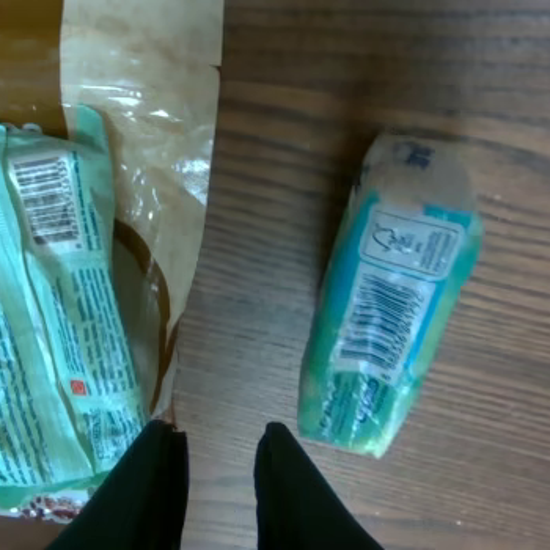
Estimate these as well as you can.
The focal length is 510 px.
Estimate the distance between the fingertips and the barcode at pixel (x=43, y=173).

8.7 centimeters

